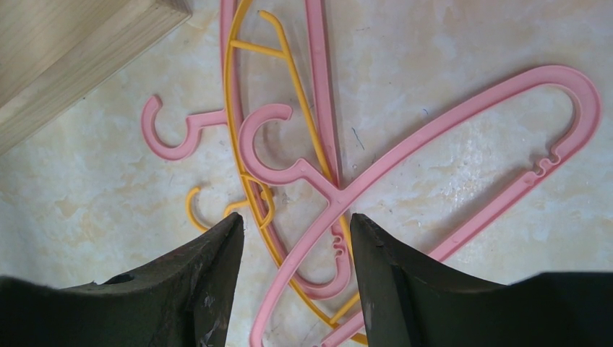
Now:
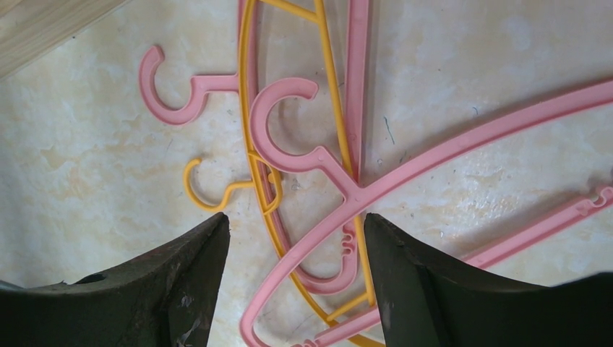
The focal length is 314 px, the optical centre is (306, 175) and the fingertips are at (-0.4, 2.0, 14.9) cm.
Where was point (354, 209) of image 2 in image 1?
[338, 210]
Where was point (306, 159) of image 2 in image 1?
[290, 171]
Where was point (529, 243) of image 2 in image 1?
[492, 219]
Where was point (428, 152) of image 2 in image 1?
[391, 151]
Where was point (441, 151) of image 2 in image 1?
[402, 149]
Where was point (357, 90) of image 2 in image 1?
[325, 108]
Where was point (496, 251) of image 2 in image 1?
[467, 231]
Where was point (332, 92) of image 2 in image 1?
[304, 113]
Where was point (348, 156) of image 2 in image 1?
[326, 165]
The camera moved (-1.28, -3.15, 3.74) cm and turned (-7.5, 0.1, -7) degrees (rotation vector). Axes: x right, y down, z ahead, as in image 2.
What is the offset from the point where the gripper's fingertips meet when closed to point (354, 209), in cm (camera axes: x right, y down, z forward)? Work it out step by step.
In image 1: (338, 210)
Lens distortion: small
With the camera's turn undone = (338, 210) rotated by (7.5, -0.1, 7) degrees = (335, 172)
Parallax in y = 172 - 209 = -37 px
Pixels from centre = 172 - 175 = -3 px
Depth = (focal length * move down - pixels from centre * move ahead) / parallax = (314 * (-3.15) - (-3) * 3.74) / (-37) = (-989.1 - (-11.22)) / (-37) = -977.88 / (-37) = 26.4 cm
Right of the camera = (x - centre x) * depth / focal length = (354 - 306) * 26.4 / 314 = 4.0 cm
Down from the camera = (y - centre y) * depth / focal length = (209 - 175) * 26.4 / 314 = 2.9 cm
Offset = (right, down, depth) - fingertips = (4.0, 2.9, 26.4) - (-0.4, 2.0, 14.9) = (4.4, 0.9, 11.5) cm
Is that point where the fingertips would close? no
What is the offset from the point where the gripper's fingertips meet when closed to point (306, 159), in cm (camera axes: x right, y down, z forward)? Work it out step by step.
In image 1: (290, 171)
Lens distortion: small
With the camera's turn undone = (290, 171) rotated by (7.5, -0.1, 7) degrees = (292, 128)
Parallax in y = 128 - 159 = -31 px
Pixels from centre = 128 - 175 = -47 px
Depth = (focal length * move down - pixels from centre * move ahead) / parallax = (314 * (-3.15) - (-47) * 3.74) / (-31) = (-989.1 - (-175.78)) / (-31) = -813.32 / (-31) = 26.2 cm
Right of the camera = (x - centre x) * depth / focal length = (306 - 306) * 26.2 / 314 = 0.0 cm
Down from the camera = (y - centre y) * depth / focal length = (159 - 175) * 26.2 / 314 = -1.3 cm
Offset = (right, down, depth) - fingertips = (0.0, -1.3, 26.2) - (-0.4, 2.0, 14.9) = (0.4, -3.3, 11.3) cm
Is that point where the fingertips would close? no
